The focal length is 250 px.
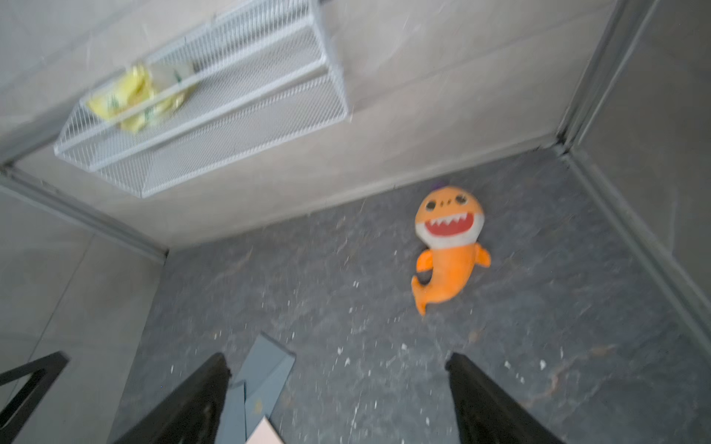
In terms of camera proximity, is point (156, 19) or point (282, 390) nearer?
point (156, 19)

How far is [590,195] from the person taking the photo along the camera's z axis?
0.501 meters

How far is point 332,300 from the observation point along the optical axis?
56.6 cm

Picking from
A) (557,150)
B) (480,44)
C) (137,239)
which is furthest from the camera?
(137,239)

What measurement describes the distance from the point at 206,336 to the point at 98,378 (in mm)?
305

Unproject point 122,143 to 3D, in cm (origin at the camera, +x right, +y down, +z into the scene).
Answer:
(-36.7, -12.4, 41.4)

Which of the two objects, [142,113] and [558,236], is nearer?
[142,113]

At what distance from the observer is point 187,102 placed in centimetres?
40.1

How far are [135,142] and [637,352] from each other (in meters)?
0.833

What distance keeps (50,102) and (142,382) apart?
0.607 meters

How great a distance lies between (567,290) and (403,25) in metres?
0.498

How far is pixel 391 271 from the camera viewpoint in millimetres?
553

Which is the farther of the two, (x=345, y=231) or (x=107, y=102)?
(x=345, y=231)

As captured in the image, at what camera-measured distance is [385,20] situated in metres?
0.379

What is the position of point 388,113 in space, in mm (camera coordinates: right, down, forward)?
(91, -203, 497)

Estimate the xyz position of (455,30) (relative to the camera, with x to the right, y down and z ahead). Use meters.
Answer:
(0.181, -0.287, 0.397)

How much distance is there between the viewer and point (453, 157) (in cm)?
60.1

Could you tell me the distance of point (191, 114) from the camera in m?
0.394

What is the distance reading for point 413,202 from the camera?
2.050 feet

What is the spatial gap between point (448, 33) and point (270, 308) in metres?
0.631

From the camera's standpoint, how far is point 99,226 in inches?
27.37

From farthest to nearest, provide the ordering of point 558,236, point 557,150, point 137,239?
point 137,239 → point 557,150 → point 558,236

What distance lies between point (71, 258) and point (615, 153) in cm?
126.5
